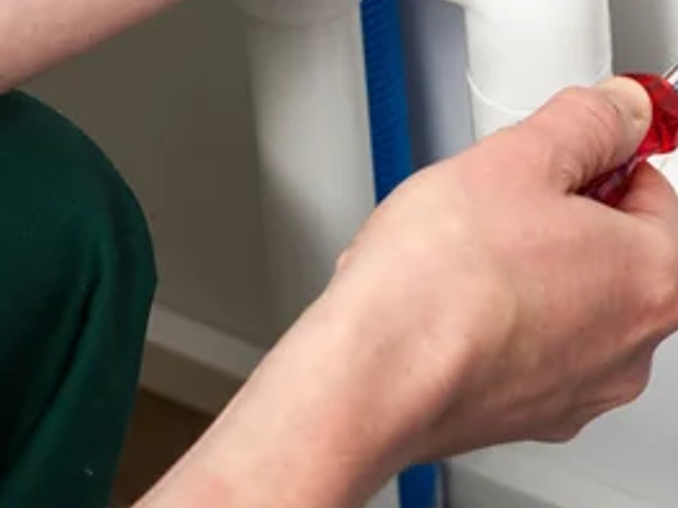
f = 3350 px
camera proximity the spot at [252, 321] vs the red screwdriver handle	red screwdriver handle
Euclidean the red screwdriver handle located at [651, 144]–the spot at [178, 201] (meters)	0.518
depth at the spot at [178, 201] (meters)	1.443
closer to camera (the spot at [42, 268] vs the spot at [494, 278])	spot at [494, 278]
